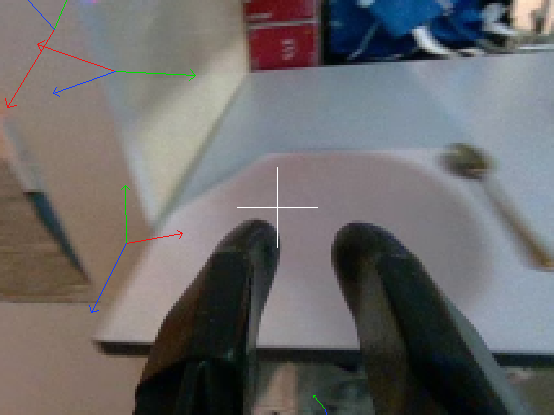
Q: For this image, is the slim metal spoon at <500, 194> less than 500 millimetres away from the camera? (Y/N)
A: Y
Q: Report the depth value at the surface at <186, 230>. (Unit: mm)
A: about 329 millimetres
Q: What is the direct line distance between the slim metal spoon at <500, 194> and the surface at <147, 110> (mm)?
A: about 340 millimetres
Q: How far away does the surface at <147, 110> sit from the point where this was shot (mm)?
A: about 360 millimetres
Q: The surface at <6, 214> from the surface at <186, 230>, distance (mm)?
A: about 202 millimetres
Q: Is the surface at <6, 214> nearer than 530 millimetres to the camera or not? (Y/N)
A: Y
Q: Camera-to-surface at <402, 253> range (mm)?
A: about 75 millimetres
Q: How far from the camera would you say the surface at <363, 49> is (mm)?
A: about 882 millimetres
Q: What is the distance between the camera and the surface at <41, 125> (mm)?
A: about 310 millimetres
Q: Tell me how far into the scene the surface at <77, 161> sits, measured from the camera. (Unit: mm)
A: about 325 millimetres
